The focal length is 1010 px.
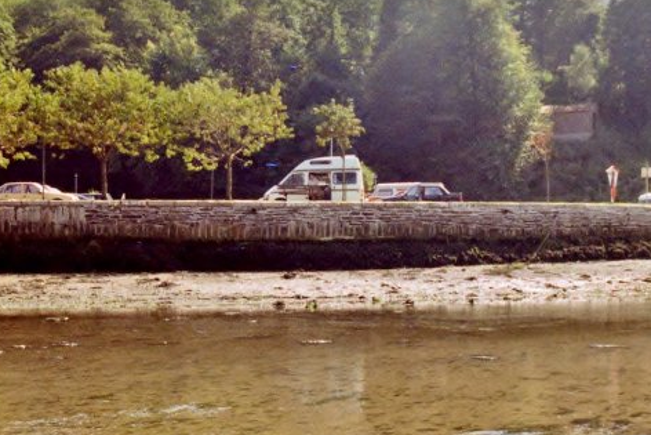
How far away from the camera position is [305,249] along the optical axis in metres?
30.8

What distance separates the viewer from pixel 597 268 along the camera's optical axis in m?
32.4

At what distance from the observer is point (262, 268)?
30.2 m

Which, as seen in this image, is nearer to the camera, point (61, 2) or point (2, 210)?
point (2, 210)

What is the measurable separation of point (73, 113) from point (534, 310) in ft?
81.2

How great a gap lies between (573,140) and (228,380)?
67072 millimetres

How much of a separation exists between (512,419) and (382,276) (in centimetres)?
1725

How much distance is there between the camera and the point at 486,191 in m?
62.5

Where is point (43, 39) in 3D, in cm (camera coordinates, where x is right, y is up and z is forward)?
(-1865, 1177, 6661)

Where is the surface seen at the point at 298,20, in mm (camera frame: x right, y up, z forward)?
(-2038, 14962, 76410)

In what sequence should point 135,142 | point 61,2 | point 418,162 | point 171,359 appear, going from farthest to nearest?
point 61,2 → point 418,162 → point 135,142 → point 171,359

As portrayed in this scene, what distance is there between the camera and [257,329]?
822 inches

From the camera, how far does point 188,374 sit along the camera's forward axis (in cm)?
1549

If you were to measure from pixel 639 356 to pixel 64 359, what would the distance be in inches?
387

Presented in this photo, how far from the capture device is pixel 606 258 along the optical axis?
3428cm

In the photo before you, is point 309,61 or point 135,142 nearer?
point 135,142

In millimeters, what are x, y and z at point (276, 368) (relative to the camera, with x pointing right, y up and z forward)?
(-783, -2403, 16165)

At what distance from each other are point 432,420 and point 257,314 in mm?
11603

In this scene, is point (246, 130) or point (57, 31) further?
point (57, 31)

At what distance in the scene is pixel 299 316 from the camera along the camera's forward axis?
23118mm

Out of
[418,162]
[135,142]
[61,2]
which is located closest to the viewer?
[135,142]

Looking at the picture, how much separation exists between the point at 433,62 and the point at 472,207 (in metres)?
34.2

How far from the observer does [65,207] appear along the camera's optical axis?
29.7 metres
